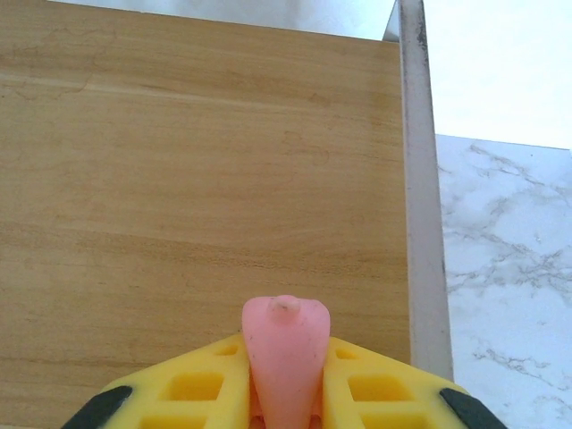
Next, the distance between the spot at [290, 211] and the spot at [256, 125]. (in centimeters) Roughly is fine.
approx. 4cm
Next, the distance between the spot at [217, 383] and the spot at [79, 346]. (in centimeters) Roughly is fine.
approx. 7cm
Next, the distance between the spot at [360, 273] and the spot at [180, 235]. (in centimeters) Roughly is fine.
approx. 7cm
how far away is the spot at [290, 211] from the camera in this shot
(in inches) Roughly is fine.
approx. 6in
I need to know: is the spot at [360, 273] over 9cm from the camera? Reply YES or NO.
YES
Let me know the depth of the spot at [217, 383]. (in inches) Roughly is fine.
approx. 3in
